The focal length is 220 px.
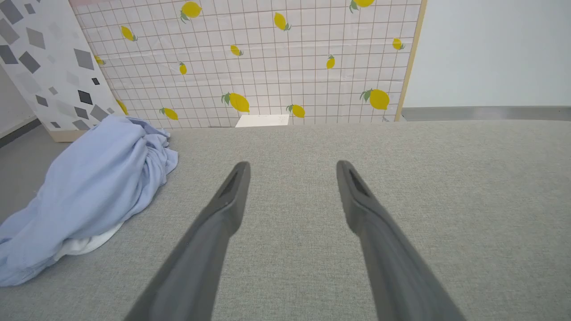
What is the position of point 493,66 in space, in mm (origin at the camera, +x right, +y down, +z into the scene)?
(961, -398, 961)

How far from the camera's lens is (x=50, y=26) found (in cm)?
80.1

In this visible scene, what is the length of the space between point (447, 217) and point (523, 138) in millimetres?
287

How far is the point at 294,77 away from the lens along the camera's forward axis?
872 mm

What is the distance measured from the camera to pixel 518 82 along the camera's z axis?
3.247 feet

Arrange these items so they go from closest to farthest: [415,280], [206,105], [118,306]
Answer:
1. [415,280]
2. [118,306]
3. [206,105]

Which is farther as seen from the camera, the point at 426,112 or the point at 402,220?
the point at 426,112

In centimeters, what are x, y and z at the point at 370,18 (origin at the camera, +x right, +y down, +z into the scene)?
(29.2, -46.1, 73.4)

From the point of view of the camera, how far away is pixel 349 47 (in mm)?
792

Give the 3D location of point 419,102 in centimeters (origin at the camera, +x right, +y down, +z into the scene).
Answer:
(67.8, -25.6, 109.1)

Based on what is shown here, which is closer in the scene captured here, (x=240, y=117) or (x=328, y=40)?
(x=328, y=40)

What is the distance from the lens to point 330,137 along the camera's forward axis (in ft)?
1.286

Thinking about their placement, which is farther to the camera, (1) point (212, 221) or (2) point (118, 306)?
(2) point (118, 306)

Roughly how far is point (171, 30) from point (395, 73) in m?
0.865

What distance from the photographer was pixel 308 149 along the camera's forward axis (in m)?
0.361

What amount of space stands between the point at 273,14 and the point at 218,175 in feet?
2.202

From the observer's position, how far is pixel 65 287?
206 mm

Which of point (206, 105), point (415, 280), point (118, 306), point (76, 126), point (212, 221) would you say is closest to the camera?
point (415, 280)

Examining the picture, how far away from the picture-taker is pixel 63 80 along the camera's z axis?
3.086 feet

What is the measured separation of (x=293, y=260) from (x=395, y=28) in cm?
84.6

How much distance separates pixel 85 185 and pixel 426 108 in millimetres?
1316

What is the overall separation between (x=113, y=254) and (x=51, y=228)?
63 millimetres

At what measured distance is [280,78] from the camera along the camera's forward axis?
2.880ft
